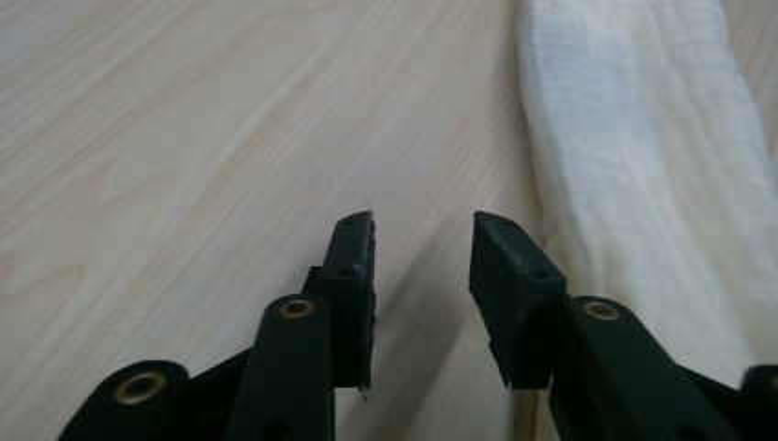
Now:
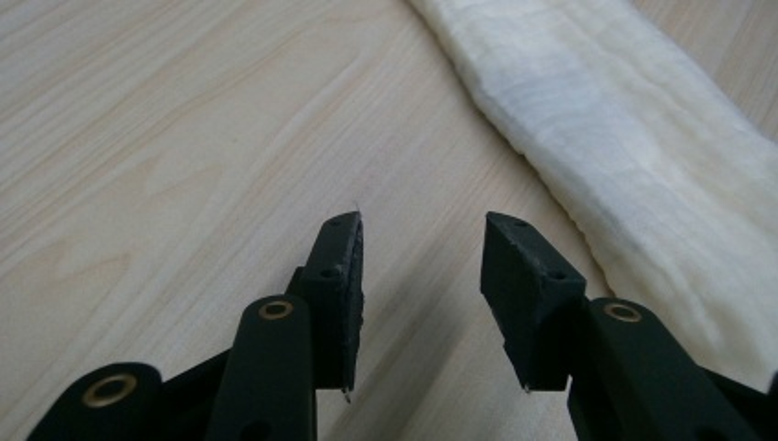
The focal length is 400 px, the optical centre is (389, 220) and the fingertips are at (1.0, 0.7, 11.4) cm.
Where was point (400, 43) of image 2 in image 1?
[361, 32]
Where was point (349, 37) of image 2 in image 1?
[308, 29]
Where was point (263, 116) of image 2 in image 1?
[220, 115]
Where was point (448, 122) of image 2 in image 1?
[411, 111]
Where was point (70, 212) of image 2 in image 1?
[20, 223]
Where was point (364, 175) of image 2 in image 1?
[325, 170]
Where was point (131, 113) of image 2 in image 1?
[83, 117]
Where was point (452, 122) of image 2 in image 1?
[415, 111]
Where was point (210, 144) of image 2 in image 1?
[165, 146]
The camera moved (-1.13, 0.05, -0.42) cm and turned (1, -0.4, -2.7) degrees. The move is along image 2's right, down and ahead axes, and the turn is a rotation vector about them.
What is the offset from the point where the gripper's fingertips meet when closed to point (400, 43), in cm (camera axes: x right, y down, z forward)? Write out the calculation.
In image 1: (361, 32)
Lens distortion: small
Corrected for the turn = (361, 32) rotated by (-1, 0.4, 2.7) degrees = (373, 39)
Parallax in x = 373 - 400 = -27 px
Pixels from centre = 373 - 389 = -16 px
Depth = (focal length * move right - pixels from centre * move ahead) / parallax = (400 * (-1.13) - (-16) * (-0.42)) / (-27) = (-452 - 6.72) / (-27) = -458.72 / (-27) = 17.0 cm
Right of the camera = (x - centre x) * depth / focal length = (400 - 389) * 17.0 / 400 = 0.5 cm
Down from the camera = (y - centre y) * depth / focal length = (43 - 220) * 17.0 / 400 = -7.5 cm
From the fingertips = (right, down, depth) - fingertips = (0.5, -7.5, 17.0) - (1.0, 0.7, 11.4) = (-0.5, -8.2, 5.6) cm
Between the fingers? no
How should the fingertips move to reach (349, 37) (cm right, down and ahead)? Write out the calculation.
In image 1: (308, 29)
Lens distortion: small
Corrected for the turn = (308, 29) rotated by (-1, 0.4, 2.7) degrees = (320, 34)
Parallax in x = 320 - 349 = -29 px
Pixels from centre = 320 - 389 = -69 px
Depth = (focal length * move right - pixels from centre * move ahead) / parallax = (400 * (-1.13) - (-69) * (-0.42)) / (-29) = (-452 - 28.98) / (-29) = -480.98 / (-29) = 16.6 cm
Right of the camera = (x - centre x) * depth / focal length = (349 - 389) * 16.6 / 400 = -1.7 cm
Down from the camera = (y - centre y) * depth / focal length = (37 - 220) * 16.6 / 400 = -7.6 cm
From the fingertips = (right, down, depth) - fingertips = (-1.7, -7.6, 16.6) - (1.0, 0.7, 11.4) = (-2.7, -8.3, 5.2) cm
Between the fingers? no
